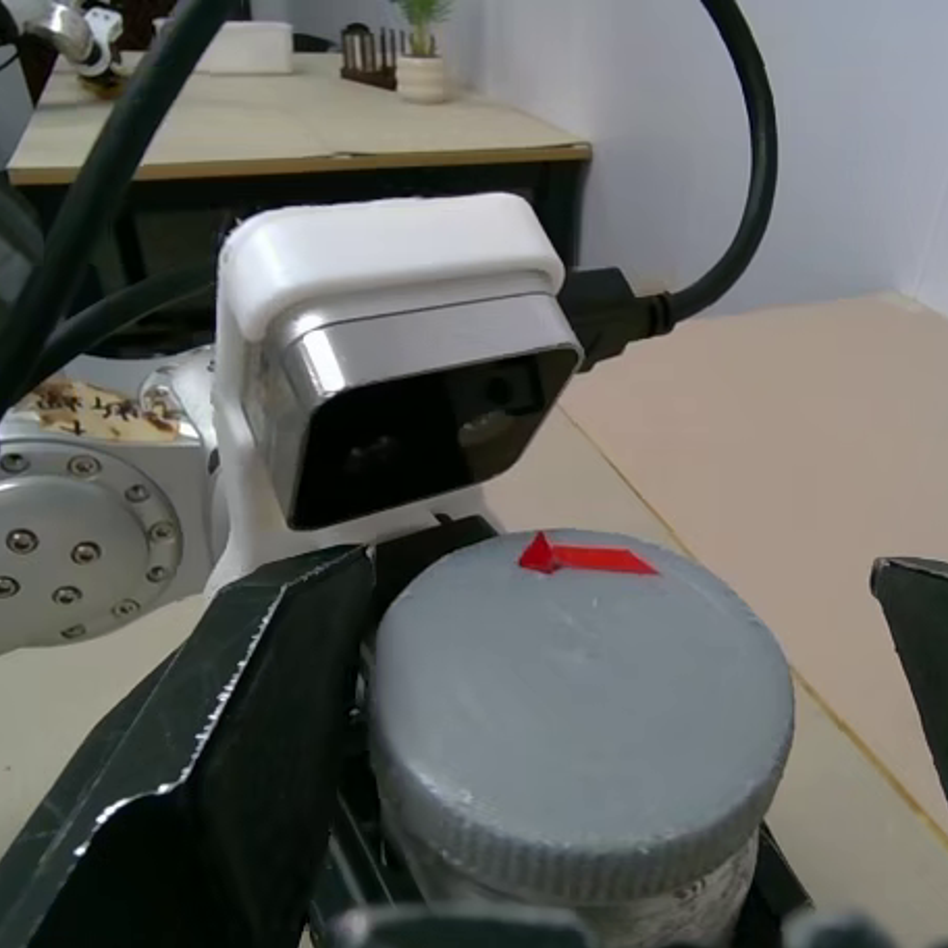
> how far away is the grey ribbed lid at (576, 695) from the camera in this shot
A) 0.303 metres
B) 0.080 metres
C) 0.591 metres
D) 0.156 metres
B
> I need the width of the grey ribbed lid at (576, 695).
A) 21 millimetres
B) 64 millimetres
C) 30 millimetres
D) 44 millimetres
D
